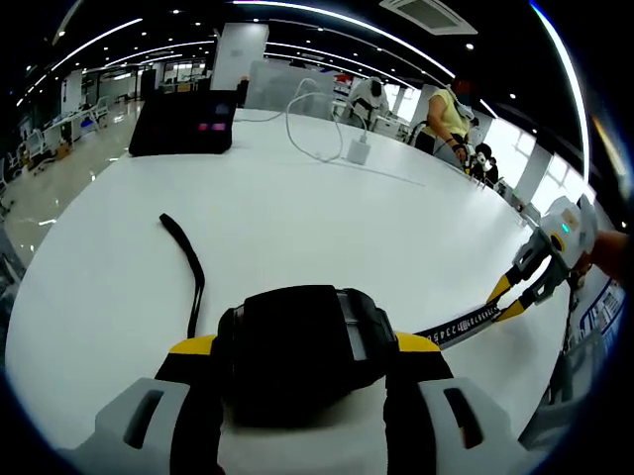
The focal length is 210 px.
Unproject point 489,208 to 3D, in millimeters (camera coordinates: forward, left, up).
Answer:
(681, -810, 145)

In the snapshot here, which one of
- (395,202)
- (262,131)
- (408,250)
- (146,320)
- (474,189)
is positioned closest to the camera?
(146,320)

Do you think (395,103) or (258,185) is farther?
(395,103)

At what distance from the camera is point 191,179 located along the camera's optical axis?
10.86 inches

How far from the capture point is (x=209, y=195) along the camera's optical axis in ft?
0.839

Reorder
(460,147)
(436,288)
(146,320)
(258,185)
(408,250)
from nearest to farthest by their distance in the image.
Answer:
(146,320) → (436,288) → (408,250) → (258,185) → (460,147)

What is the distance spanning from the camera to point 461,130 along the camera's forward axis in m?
1.084

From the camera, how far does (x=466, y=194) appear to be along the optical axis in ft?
2.141

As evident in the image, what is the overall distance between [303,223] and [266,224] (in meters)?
0.045

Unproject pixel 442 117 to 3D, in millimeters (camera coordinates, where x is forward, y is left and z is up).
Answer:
(1074, -930, 874)

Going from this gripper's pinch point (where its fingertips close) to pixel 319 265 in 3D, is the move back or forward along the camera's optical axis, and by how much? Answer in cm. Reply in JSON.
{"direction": "forward", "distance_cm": 9.5}

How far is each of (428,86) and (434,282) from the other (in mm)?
7004

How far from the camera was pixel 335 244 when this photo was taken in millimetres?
239

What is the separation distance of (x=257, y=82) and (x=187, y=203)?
99.8 cm

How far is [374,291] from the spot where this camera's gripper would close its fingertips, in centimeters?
10.4

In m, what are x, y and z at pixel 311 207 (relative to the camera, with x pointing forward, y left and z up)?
(0.286, 0.000, 0.045)

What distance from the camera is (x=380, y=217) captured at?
0.313 m

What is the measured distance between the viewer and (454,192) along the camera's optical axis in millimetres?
599

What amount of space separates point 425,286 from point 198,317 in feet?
0.786

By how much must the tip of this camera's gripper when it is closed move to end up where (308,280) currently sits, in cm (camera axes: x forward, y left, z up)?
(7.8, 0.6, 2.1)

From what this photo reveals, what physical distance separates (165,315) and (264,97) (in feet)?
3.757

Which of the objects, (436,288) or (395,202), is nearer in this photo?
(436,288)

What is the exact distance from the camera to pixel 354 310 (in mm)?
80

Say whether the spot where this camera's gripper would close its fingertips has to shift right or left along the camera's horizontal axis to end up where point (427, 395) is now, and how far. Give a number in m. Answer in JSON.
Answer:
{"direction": "right", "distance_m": 0.037}

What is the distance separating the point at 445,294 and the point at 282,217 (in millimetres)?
228

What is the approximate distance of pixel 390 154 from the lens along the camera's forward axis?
26.78 inches

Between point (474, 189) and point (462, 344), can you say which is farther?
point (474, 189)
